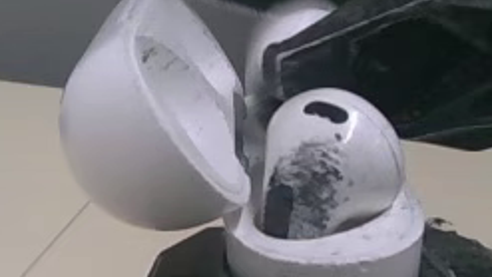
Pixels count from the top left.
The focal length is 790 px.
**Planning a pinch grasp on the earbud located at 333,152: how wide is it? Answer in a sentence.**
The true width of the earbud located at 333,152 is 1.3cm.

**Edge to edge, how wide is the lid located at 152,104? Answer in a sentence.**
The lid located at 152,104 is approximately 2.0cm in width.

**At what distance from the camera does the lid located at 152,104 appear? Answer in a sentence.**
The depth of the lid located at 152,104 is 7.5cm.

